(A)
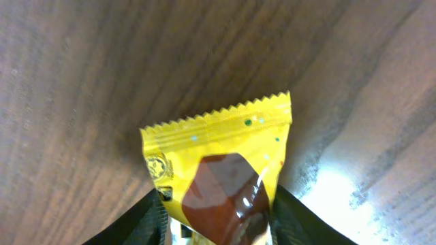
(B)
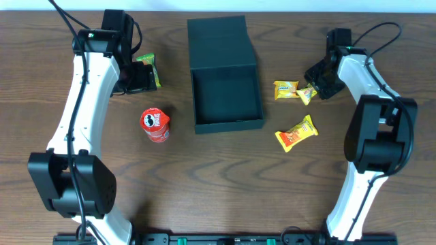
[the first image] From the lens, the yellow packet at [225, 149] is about 0.07 m away.
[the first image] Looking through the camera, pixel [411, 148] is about 0.08 m away.
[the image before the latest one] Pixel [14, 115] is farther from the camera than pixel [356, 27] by 0.04 m.
